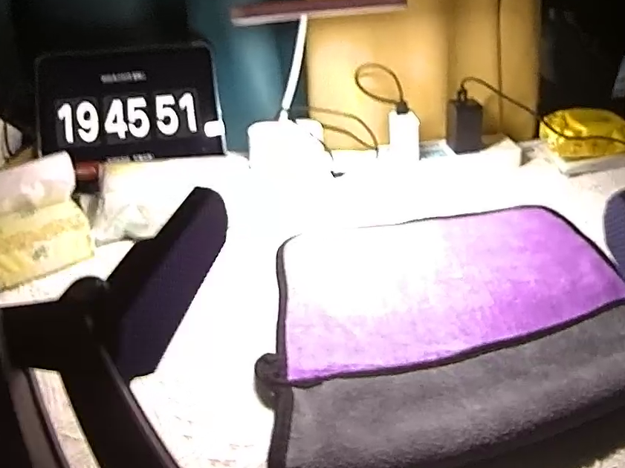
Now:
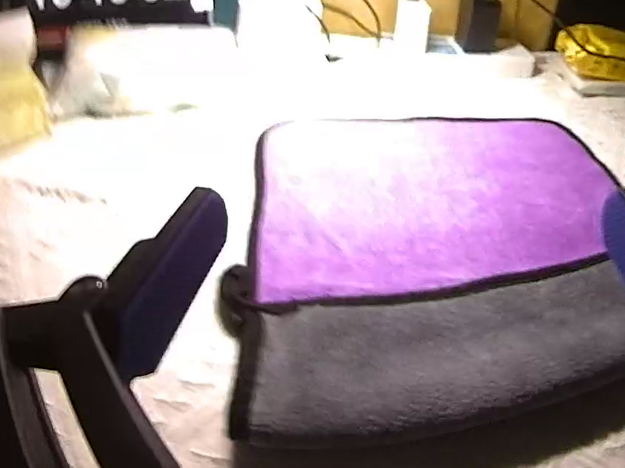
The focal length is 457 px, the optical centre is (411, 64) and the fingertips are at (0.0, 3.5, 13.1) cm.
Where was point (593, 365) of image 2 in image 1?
[569, 405]
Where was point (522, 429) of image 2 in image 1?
[512, 463]
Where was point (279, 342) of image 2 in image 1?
[307, 408]
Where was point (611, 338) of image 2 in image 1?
[586, 381]
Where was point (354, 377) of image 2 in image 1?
[369, 429]
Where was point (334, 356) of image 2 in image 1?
[352, 416]
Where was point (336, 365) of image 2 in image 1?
[353, 421]
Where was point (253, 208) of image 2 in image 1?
[278, 308]
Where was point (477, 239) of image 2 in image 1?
[470, 316]
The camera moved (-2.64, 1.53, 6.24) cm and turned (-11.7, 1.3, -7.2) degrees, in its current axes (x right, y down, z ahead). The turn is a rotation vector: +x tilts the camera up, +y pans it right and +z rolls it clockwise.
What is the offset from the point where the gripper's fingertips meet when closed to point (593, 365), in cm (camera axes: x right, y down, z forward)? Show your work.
In image 1: (569, 405)
Lens distortion: too large to triangulate
Depth by eye ≈ 18.1 cm
Right of the camera ≈ 9.2 cm
Down from the camera ≈ 15.2 cm
Offset = (right, down, depth) − fingertips = (9.2, 15.2, 18.1) − (0.0, 3.5, 13.1) = (9.2, 11.7, 5.0) cm
Between the fingers? no
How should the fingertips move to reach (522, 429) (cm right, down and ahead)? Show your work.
In image 1: (512, 463)
Lens distortion: too large to triangulate
Depth by eye ≈ 16.5 cm
Right of the camera ≈ 5.4 cm
Down from the camera ≈ 17.8 cm
Offset = (right, down, depth) − fingertips = (5.4, 17.8, 16.5) − (0.0, 3.5, 13.1) = (5.4, 14.3, 3.4) cm
Between the fingers? no
